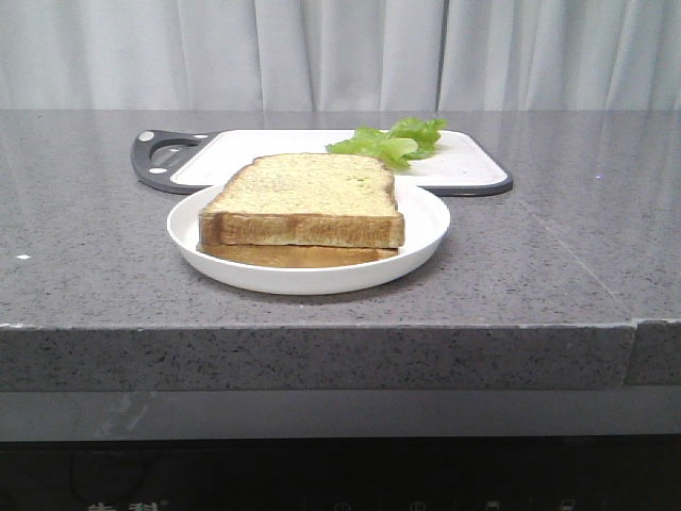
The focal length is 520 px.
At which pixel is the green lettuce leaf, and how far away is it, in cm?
(416, 137), 53.7 cm
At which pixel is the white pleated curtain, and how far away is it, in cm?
(55, 54), 81.9 cm
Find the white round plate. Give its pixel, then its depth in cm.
(426, 219), 37.2 cm
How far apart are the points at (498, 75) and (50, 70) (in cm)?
71.4
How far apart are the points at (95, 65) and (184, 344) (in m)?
0.747
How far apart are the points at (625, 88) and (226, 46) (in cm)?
63.4
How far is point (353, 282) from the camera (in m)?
0.275
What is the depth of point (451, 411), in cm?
30.6
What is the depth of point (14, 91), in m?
0.836
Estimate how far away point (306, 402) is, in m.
0.302
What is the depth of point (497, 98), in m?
0.853
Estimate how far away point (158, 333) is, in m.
0.260
